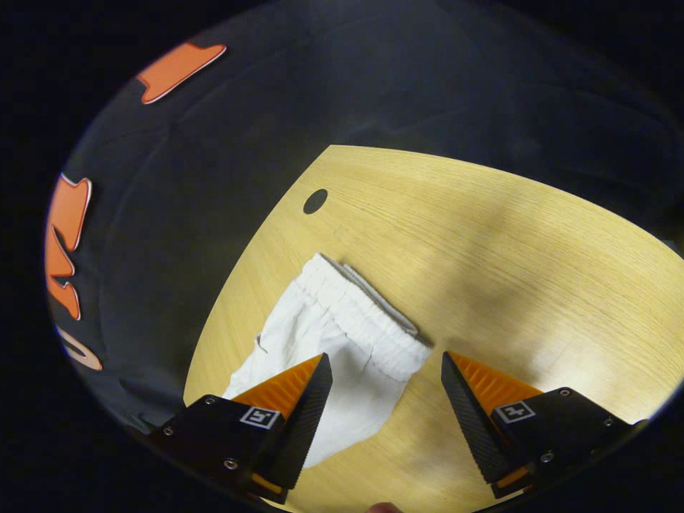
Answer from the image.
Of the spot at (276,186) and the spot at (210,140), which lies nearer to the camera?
The spot at (210,140).

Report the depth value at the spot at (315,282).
Approx. 226 mm.

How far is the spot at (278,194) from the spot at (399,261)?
Approx. 375 mm.

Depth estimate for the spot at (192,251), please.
Approx. 422 mm.

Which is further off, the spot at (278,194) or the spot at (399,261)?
The spot at (278,194).

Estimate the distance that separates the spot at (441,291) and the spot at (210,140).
Approx. 481 mm.

